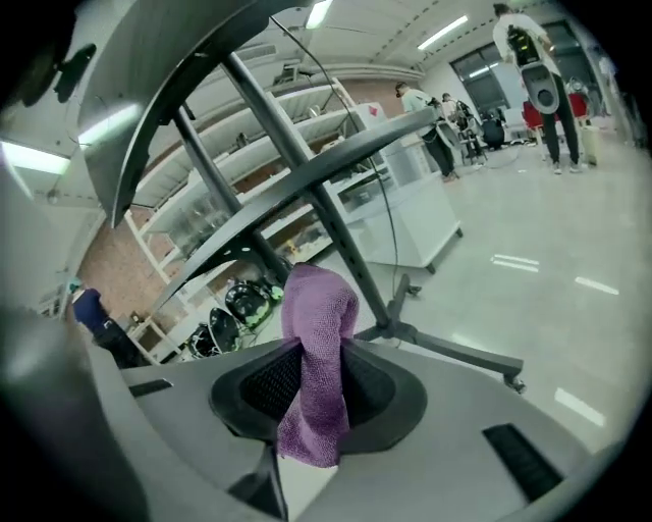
Depth of point <376, 222> from the viewer, in meters?
Approx. 0.841m
How far is point <227, 297> from me, looking through this camera, in meters?
Approx. 1.132m
depth of point <255, 144> relative to point <463, 279>, how much more
Use meters.
Approx. 0.701m
Camera-to-point <437, 191> range, in meters?
Approx. 0.712m
distance camera the cloth @ <318, 358>
Use meters.
Approx. 0.091m
